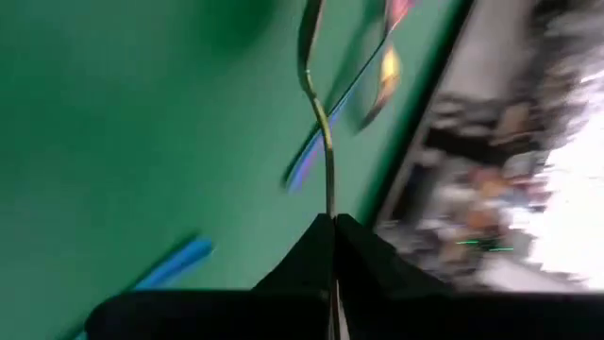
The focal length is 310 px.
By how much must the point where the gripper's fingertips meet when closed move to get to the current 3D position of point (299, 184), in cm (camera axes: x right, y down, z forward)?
(-1.3, -0.9, 11.1)

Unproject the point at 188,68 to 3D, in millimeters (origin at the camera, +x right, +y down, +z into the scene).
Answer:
(-46, -41, 122)

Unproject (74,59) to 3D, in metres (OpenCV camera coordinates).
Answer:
(-0.070, -0.034, 0.092)

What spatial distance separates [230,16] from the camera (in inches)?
5.03

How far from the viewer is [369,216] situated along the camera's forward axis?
376 mm

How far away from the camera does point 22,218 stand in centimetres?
9.7

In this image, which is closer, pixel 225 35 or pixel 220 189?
pixel 225 35

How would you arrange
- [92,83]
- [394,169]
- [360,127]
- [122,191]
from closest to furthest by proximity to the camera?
[92,83] → [122,191] → [360,127] → [394,169]

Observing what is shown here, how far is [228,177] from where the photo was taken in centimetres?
16.3

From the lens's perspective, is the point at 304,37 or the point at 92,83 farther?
the point at 304,37

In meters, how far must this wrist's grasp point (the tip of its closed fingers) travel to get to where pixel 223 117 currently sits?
0.07

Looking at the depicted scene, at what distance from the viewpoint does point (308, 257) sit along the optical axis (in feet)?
0.23

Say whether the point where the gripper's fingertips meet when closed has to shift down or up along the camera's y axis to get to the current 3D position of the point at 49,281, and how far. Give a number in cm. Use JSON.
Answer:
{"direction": "down", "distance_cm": 2.2}

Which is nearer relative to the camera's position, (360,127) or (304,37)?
(304,37)

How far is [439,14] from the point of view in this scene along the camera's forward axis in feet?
0.99

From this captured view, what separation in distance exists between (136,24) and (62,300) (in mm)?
107

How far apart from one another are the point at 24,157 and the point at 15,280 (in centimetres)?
4.5

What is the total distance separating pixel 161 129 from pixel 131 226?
43 mm

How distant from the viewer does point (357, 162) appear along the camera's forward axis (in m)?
0.29

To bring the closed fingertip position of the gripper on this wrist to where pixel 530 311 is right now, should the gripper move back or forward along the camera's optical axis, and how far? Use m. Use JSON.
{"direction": "back", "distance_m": 0.074}

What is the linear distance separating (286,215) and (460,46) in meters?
0.29

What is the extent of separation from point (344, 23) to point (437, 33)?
7.08 inches

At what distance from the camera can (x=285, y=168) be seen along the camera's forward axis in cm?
20.1

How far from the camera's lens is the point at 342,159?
0.852 ft

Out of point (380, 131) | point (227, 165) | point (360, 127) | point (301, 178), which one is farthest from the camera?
point (380, 131)

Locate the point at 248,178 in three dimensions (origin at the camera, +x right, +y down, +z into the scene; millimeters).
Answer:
(-31, 4, 176)

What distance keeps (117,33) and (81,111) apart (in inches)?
1.10
